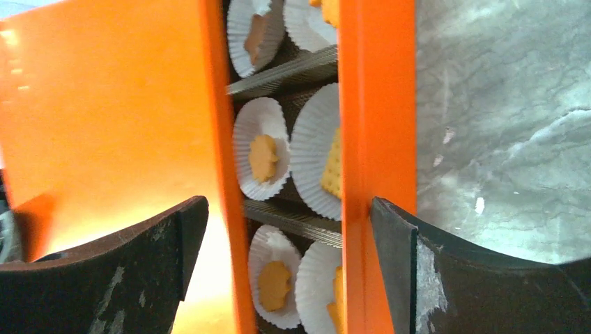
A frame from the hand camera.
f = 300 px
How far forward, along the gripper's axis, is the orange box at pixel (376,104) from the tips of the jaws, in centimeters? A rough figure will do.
4
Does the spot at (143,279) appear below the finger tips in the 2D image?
yes
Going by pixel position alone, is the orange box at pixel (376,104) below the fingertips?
no
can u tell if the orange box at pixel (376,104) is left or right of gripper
right
